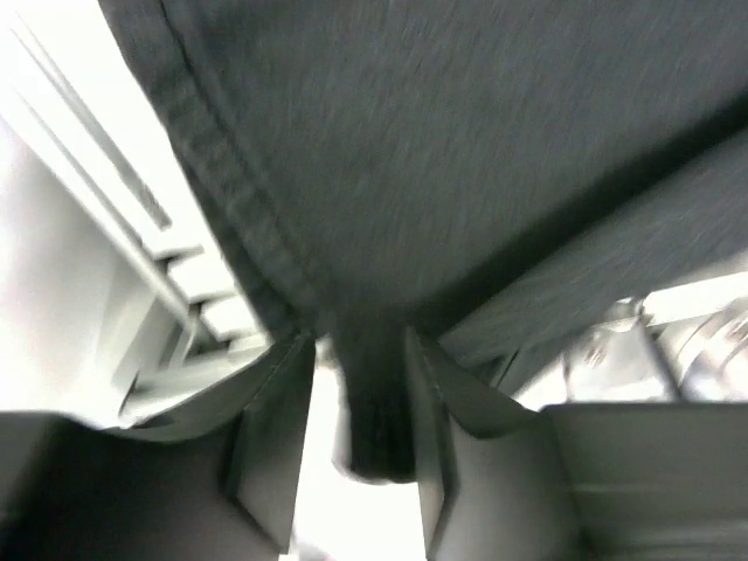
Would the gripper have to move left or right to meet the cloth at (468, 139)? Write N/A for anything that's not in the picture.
right
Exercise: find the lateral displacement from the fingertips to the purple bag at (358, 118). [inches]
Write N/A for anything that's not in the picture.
N/A
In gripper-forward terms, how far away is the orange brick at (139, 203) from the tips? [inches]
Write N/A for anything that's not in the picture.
N/A
